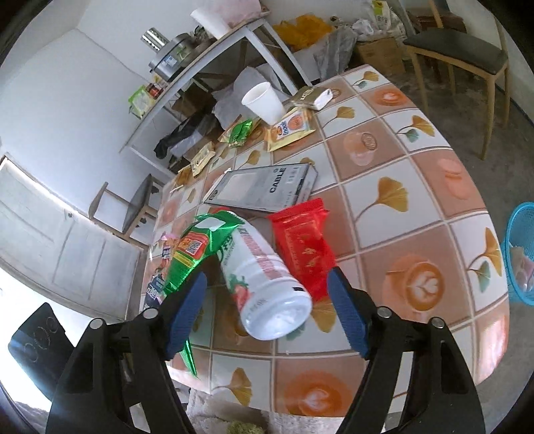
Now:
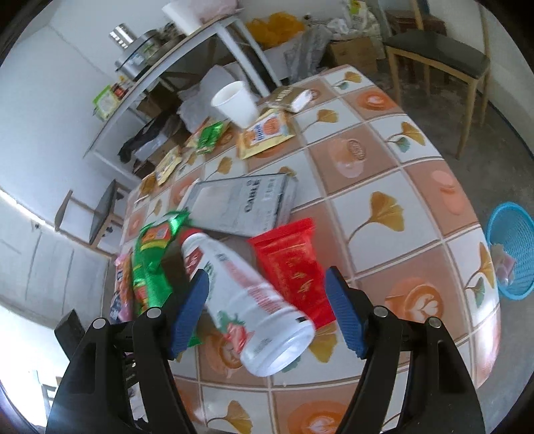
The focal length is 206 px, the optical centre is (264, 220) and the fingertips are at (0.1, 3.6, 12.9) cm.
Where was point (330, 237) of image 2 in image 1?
[340, 217]
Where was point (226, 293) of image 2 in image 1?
[239, 259]
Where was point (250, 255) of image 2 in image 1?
[269, 229]
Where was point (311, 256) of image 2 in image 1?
[318, 232]
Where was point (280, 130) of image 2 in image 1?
[303, 126]
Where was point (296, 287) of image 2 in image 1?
[305, 262]
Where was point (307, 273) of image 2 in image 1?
[315, 250]
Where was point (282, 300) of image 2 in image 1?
[287, 272]
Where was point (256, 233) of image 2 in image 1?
[277, 209]
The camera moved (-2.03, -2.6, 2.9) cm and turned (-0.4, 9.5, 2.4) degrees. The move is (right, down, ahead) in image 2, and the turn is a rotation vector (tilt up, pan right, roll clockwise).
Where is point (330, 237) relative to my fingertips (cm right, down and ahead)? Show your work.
Match in image 1: (340, 217)
Lens distortion: small
With the camera's turn undone = (340, 217) rotated by (0.4, -9.5, -2.4) degrees = (303, 213)
Parallax in x = 303 - 330 = -27 px
Pixels from centre = 303 - 264 = 39 px
Depth = (focal length × move right - pixels from centre × move ahead) / parallax = (206 × (-2.03) - 39 × 2.9) / (-27) = (-418.18 - 113.1) / (-27) = -531.28 / (-27) = 19.7 cm
Right of the camera ≈ 6.5 cm
Down from the camera ≈ 1.7 cm
Offset = (right, down, depth) - fingertips = (6.5, 1.7, 19.7) - (0.1, 3.6, 12.9) = (6.4, -1.9, 6.8) cm
Between the fingers? no
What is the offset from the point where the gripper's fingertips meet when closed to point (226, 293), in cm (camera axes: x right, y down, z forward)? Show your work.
Match in image 1: (239, 259)
Lens distortion: too large to triangulate
Estimated depth ≈ 16.4 cm
Right of the camera ≈ -3.2 cm
Down from the camera ≈ 6.2 cm
Offset = (right, down, depth) - fingertips = (-3.2, 6.2, 16.4) - (0.1, 3.6, 12.9) = (-3.3, 2.6, 3.5) cm
Between the fingers? no
